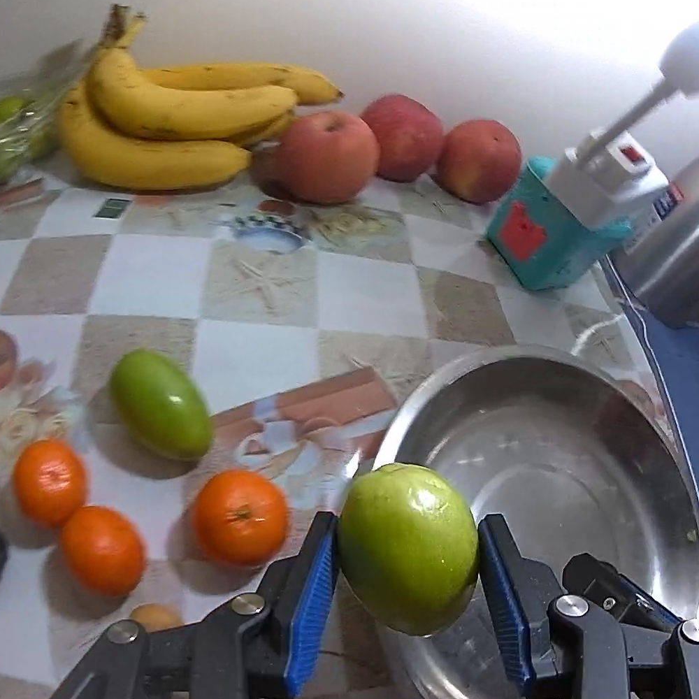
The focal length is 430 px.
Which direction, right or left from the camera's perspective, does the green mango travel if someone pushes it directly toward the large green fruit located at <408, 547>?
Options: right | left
right
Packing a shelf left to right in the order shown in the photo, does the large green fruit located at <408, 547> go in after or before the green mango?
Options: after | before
after
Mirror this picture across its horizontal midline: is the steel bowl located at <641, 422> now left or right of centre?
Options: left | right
right
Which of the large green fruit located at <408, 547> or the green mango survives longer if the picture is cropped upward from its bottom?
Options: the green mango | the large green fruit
the green mango
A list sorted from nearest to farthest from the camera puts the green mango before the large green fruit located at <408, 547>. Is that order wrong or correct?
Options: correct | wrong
wrong
